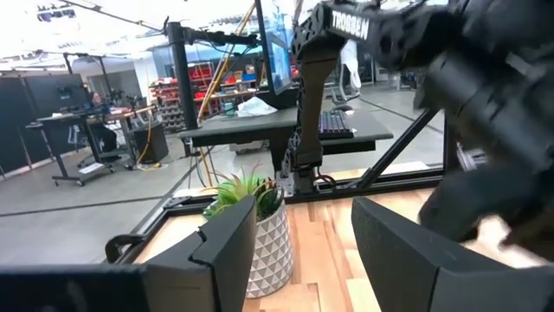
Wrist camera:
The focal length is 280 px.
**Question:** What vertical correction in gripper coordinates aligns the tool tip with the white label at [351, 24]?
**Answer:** Up by 3.6 in

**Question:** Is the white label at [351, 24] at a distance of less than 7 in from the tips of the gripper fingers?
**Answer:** No

